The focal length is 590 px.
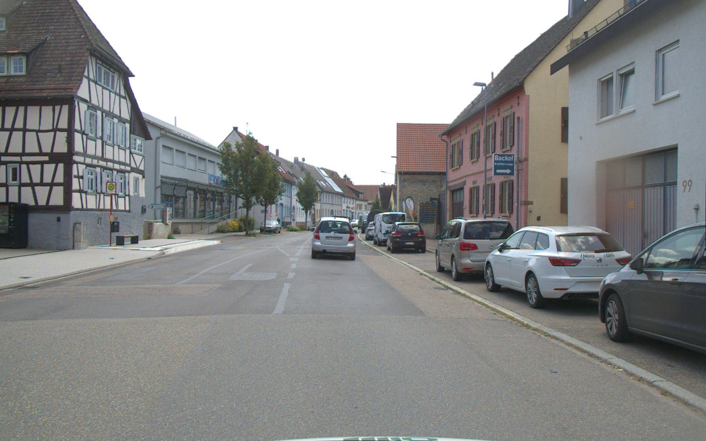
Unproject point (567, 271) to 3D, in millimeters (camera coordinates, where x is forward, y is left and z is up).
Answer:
(10278, -3605, -895)

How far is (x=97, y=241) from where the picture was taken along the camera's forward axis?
2930 cm

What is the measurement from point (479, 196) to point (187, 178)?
30.0 m

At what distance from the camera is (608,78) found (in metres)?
19.7

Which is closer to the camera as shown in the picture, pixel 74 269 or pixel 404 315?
pixel 404 315

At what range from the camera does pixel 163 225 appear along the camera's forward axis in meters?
39.6

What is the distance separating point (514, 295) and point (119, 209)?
25338mm

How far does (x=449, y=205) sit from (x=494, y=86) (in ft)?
29.6

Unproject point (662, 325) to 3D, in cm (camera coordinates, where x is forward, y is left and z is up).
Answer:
(684, -350, -119)

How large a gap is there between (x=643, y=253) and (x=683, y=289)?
1.17 metres

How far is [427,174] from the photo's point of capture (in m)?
70.6

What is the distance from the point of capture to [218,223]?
56600mm

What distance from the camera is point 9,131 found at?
87.9ft

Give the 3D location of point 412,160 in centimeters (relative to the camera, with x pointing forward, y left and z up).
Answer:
(7111, -642, 645)

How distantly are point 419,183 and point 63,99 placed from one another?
48.7 m

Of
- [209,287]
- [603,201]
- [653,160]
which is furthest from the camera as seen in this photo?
[603,201]

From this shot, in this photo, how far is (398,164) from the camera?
232 ft

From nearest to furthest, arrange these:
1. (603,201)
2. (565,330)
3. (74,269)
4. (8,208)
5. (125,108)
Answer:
(565,330) → (74,269) → (603,201) → (8,208) → (125,108)

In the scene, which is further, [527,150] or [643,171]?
[527,150]

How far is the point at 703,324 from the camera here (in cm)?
611

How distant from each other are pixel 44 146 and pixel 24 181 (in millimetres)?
1840

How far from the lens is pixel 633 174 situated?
1813 centimetres

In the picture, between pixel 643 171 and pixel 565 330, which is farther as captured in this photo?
pixel 643 171
